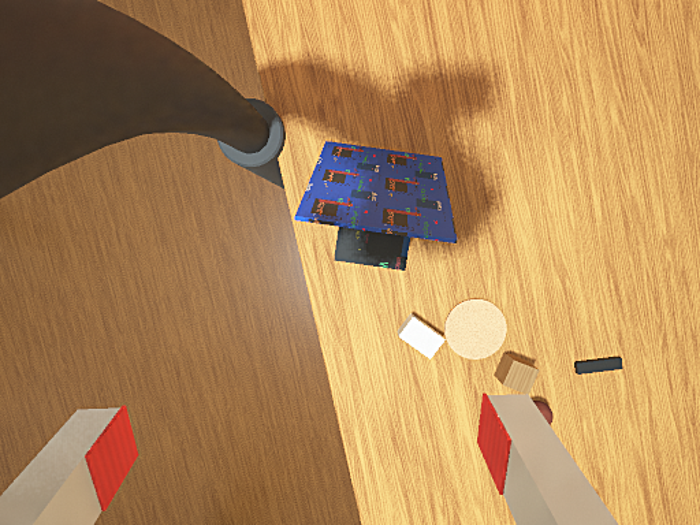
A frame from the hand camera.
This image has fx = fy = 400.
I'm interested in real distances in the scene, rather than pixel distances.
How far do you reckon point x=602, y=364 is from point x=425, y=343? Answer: 0.249 m.
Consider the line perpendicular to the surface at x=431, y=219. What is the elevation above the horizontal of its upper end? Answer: 33 deg.
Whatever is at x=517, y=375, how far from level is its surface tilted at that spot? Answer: 1 deg.
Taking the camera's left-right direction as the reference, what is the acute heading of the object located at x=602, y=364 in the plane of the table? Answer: 8 deg.
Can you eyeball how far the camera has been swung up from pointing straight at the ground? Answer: 5 deg.
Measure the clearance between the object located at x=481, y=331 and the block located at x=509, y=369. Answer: 0.010 m.
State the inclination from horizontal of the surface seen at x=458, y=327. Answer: 0 deg.
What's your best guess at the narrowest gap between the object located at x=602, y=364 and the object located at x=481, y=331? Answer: 0.104 m.
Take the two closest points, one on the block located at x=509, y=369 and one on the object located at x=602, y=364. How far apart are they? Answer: 0.063 m.
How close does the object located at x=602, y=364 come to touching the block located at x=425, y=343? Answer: 0.190 m.
